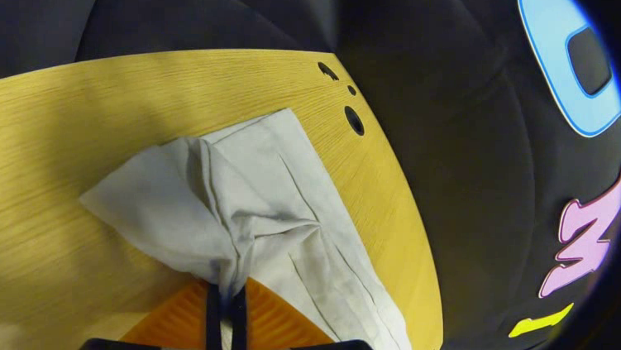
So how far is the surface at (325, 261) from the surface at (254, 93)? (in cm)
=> 16.3 centimeters
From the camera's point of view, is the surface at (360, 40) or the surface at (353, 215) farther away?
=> The surface at (360, 40)
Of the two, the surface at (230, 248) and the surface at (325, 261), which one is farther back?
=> The surface at (325, 261)
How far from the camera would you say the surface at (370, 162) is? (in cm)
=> 36.6 centimeters
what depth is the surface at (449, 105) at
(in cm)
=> 37.2 centimeters
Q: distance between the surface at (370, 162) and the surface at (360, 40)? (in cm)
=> 23.3 centimeters
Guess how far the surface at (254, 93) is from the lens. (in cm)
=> 20.8 centimeters
